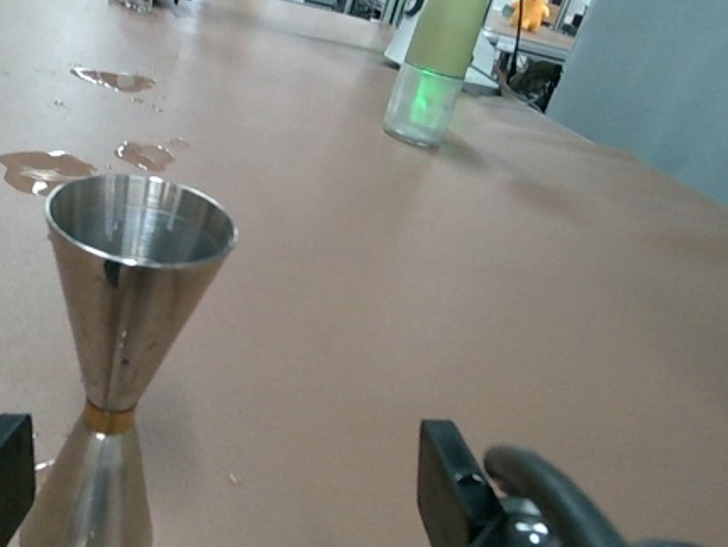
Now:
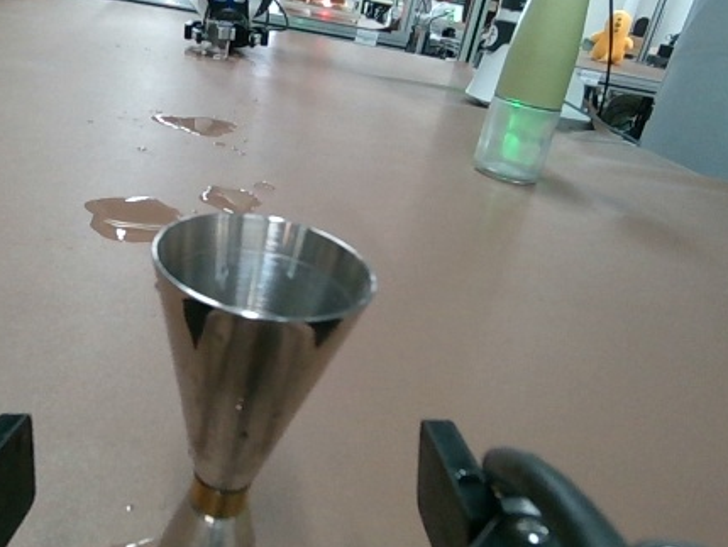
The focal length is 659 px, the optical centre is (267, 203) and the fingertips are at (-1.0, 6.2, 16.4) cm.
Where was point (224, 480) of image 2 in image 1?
[111, 402]
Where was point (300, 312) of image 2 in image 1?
[176, 259]
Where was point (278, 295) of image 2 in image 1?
[158, 245]
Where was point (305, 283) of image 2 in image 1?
[181, 235]
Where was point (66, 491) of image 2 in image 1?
out of view
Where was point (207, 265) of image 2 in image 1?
[97, 219]
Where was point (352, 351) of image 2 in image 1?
[250, 301]
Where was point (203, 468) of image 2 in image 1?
[92, 392]
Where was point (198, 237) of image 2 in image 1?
[88, 195]
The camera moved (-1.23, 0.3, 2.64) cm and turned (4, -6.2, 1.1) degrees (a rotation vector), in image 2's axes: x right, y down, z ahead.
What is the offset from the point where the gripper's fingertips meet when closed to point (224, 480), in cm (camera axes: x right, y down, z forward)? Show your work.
Same point in image 1: (111, 402)
Lens distortion: small
Corrected for the turn = (111, 402) rotated by (-4, 6.2, -1.1) degrees = (186, 451)
Disparity in x = 186 - 224 = -38 px
Pixels from centre = 186 - 267 = -81 px
Depth = (focal length × move right - pixels from centre × move ahead) / disparity = (659 × (-1.23) - (-81) × 2.64) / (-38) = (-810.57 - (-213.84)) / (-38) = -596.73 / (-38) = 15.7 cm
Right of the camera = (x - centre x) × depth / focal length = (224 - 267) × 15.7 / 659 = -1.0 cm
Down from the camera = (y - centre y) × depth / focal length = (480 - 203) × 15.7 / 659 = 6.6 cm
From the fingertips = (right, down, depth) - fingertips = (-1.0, 6.6, 15.7) - (-1.0, 6.2, 16.4) = (0.0, 0.4, -0.7) cm
Between the fingers? yes
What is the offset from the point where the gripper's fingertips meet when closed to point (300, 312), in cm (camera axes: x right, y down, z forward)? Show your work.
Same point in image 1: (176, 259)
Lens distortion: small
Corrected for the turn = (176, 259) rotated by (-4, 6.2, -1.1) degrees = (249, 306)
Disparity in x = 249 - 300 = -51 px
Pixels from centre = 249 - 267 = -18 px
Depth = (focal length × move right - pixels from centre × move ahead) / disparity = (659 × (-1.23) - (-18) × 2.64) / (-51) = (-810.57 - (-47.52)) / (-51) = -763.05 / (-51) = 15.0 cm
Right of the camera = (x - centre x) × depth / focal length = (300 - 267) × 15.0 / 659 = 0.8 cm
Down from the camera = (y - centre y) × depth / focal length = (312 - 203) × 15.0 / 659 = 2.5 cm
From the fingertips = (right, down, depth) - fingertips = (0.8, 2.5, 15.0) - (-1.0, 6.2, 16.4) = (1.8, -3.7, -1.4) cm
Between the fingers? no
